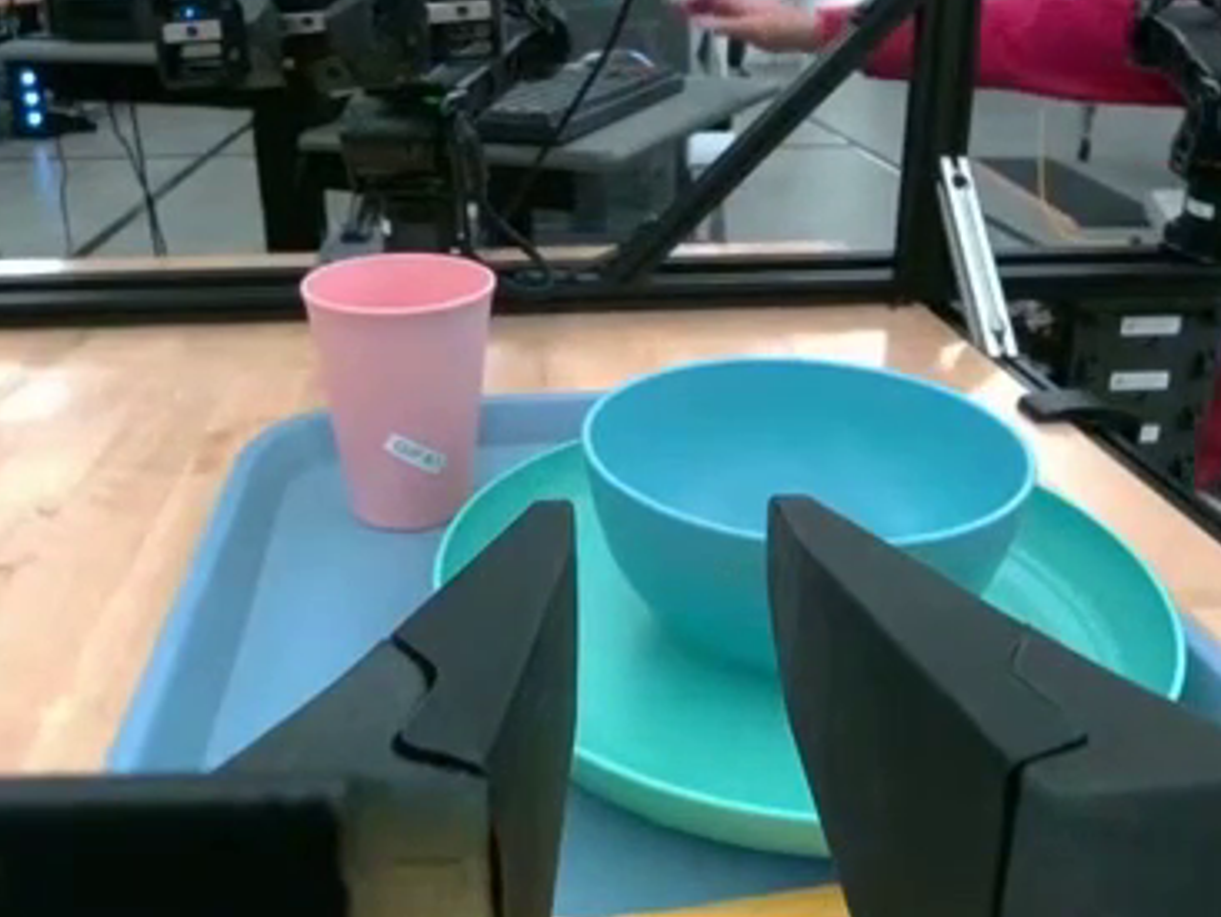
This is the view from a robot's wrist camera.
**Question:** Which half of the photo should I crop off to keep the pink cup, right or left?
**Answer:** Right.

**Question:** Suppose someone pokes the pink cup so it slides right in the picture; does it go toward the centre or away from the centre of the frame?
**Answer:** Toward the centre.

